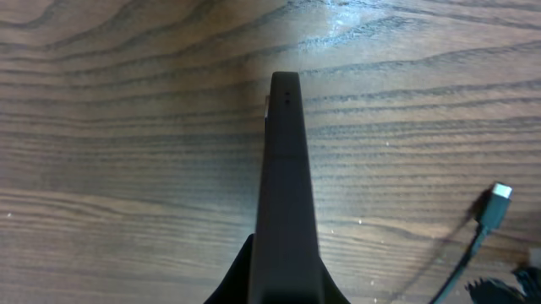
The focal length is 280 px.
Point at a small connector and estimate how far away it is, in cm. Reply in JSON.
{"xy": [489, 219], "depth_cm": 16.9}
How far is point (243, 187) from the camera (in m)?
0.171
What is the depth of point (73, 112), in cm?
14.9
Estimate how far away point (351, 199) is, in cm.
17.5
